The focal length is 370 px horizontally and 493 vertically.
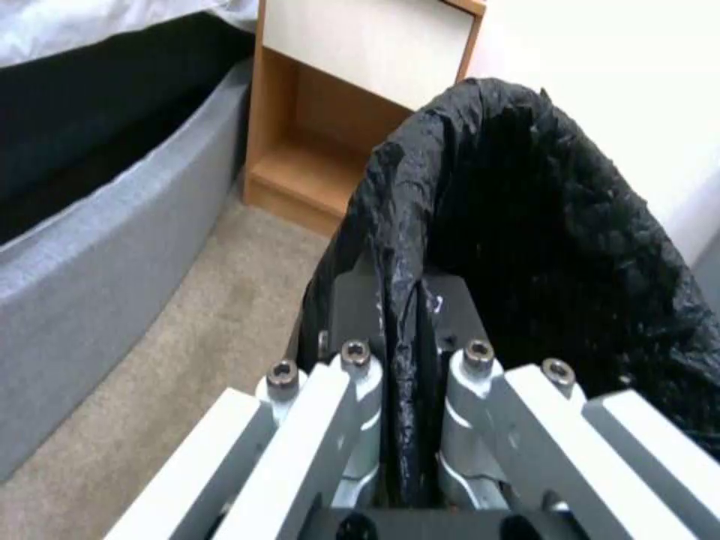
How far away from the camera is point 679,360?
0.200 meters

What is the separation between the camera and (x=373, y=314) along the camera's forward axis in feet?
0.295

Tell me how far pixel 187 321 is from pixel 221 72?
0.378 metres

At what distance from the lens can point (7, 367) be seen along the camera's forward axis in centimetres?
35.7

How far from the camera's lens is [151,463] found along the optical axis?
17.69 inches

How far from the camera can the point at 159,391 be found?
50.8 cm

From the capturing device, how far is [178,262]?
608 millimetres

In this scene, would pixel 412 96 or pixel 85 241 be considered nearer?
pixel 85 241

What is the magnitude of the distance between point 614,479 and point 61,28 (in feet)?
1.570

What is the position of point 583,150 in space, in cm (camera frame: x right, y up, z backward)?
(11.1, 4.5, -18.4)

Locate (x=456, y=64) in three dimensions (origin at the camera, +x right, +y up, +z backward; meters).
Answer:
(0.171, 0.277, -0.662)

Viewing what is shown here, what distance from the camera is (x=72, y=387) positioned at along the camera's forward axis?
0.442 metres

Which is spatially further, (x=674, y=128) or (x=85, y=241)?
(x=674, y=128)

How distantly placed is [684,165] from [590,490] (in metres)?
1.252

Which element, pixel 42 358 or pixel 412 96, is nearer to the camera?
pixel 42 358

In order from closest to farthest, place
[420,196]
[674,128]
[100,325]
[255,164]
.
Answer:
[420,196] < [100,325] < [255,164] < [674,128]

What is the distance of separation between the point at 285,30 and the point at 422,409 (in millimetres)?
713

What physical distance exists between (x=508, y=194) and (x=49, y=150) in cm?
45.1

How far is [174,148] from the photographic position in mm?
564

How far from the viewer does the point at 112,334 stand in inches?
19.06

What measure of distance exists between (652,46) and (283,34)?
86.7cm

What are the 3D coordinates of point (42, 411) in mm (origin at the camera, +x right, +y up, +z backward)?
(-362, -121, -410)

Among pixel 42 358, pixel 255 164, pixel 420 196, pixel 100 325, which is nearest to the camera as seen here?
pixel 420 196
